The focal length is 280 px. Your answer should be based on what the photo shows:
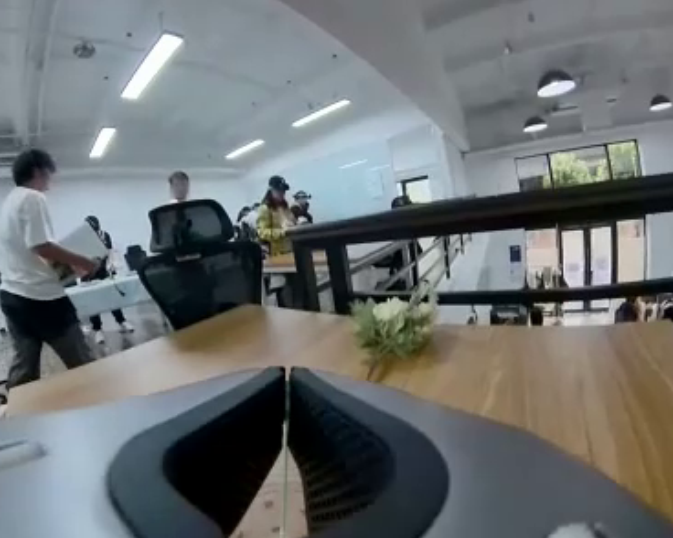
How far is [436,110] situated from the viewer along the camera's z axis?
3484mm

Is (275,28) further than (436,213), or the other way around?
(275,28)

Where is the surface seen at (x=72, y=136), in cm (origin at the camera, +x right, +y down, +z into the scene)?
(-531.6, -261.2, 369.5)

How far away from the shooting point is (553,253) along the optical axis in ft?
20.721

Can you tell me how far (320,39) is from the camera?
3249 mm

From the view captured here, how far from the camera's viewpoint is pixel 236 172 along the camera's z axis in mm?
6659

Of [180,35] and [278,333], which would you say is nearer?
[278,333]

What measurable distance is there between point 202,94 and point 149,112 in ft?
3.828

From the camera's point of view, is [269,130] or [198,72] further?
[269,130]

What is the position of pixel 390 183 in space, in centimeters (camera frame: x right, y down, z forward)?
(107.8, -163.9, 525.1)

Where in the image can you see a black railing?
(589, 194)

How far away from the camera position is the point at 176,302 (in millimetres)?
1024

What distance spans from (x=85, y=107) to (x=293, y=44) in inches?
144.33

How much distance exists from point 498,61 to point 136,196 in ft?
25.472

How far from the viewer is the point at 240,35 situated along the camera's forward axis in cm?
276.3

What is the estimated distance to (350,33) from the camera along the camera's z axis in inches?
57.63

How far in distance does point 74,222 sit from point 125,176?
1.513 m

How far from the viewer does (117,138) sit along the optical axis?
4.362 metres
